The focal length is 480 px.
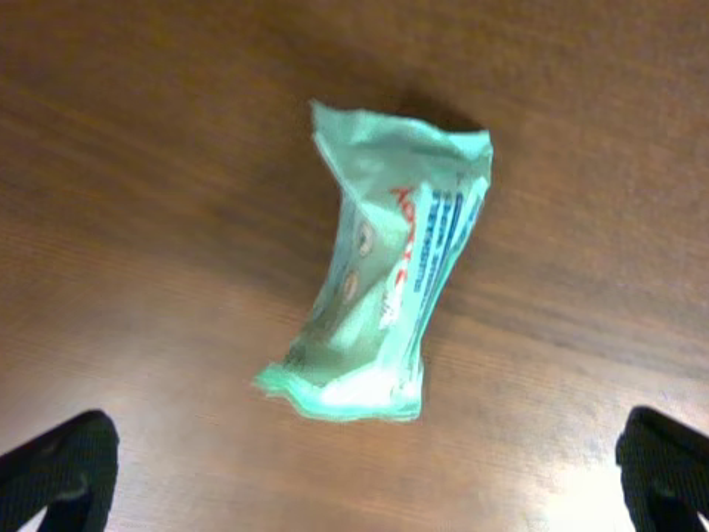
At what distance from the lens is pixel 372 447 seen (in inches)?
8.87

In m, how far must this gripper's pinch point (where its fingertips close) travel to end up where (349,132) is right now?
0.090

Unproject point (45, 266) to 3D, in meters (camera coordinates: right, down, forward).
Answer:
(-0.132, 0.000, 0.213)

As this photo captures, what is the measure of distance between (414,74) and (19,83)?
153 millimetres

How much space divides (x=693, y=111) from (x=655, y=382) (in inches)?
4.64

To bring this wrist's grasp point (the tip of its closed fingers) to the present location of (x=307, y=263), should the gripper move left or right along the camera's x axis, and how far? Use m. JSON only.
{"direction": "left", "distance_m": 0.025}

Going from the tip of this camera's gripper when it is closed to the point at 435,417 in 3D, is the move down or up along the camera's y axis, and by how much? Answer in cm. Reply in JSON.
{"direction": "down", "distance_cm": 3.6}

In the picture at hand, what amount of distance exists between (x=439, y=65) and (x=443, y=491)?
192 mm

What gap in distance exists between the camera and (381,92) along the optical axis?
0.609ft

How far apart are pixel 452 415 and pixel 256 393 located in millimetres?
91

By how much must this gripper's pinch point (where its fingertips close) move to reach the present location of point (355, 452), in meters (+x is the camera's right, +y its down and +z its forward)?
(-0.005, 0.054, 0.132)

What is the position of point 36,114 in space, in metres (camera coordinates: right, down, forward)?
(-0.125, -0.060, 0.197)

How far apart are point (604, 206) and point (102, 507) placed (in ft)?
0.632

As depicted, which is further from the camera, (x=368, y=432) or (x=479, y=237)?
(x=368, y=432)

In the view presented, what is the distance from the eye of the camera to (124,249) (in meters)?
0.209

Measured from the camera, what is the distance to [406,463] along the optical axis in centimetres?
22.7

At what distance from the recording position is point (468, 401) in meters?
0.217

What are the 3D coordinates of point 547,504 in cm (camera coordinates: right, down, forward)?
(9.5, 11.7, 22.8)

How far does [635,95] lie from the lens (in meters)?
0.179

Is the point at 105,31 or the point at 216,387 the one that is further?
the point at 216,387

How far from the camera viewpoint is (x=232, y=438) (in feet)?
0.750

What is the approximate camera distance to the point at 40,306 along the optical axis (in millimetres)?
218

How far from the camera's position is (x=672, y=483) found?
74 mm

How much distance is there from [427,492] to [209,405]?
0.112 metres

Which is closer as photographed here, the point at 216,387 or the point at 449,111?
the point at 449,111
